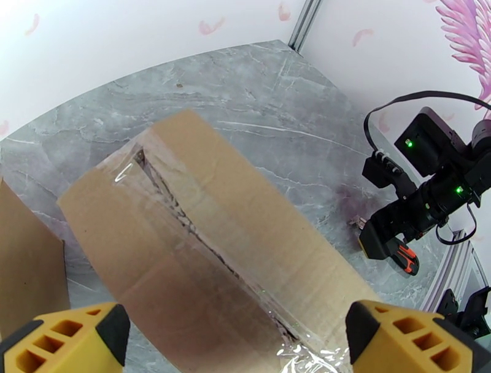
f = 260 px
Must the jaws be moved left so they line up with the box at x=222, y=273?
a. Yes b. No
a
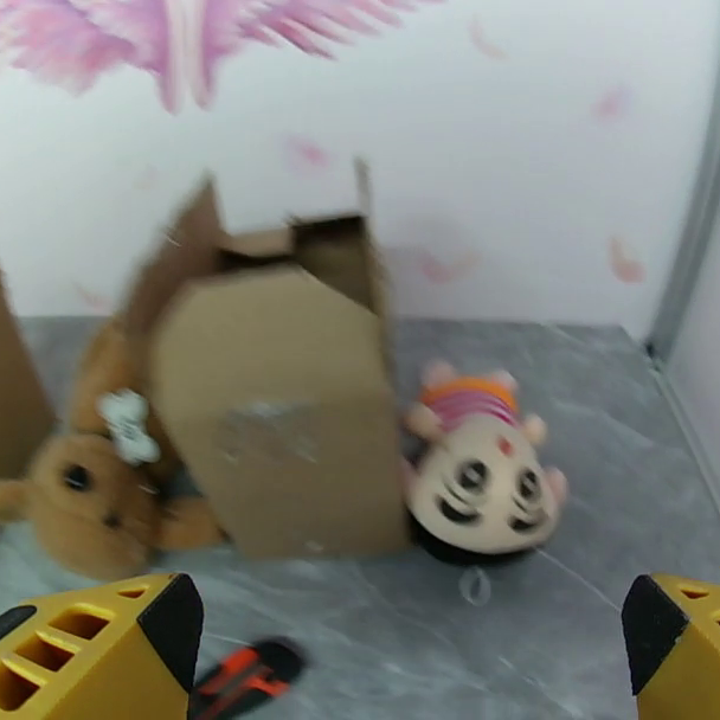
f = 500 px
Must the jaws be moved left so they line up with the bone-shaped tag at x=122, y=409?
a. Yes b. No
a
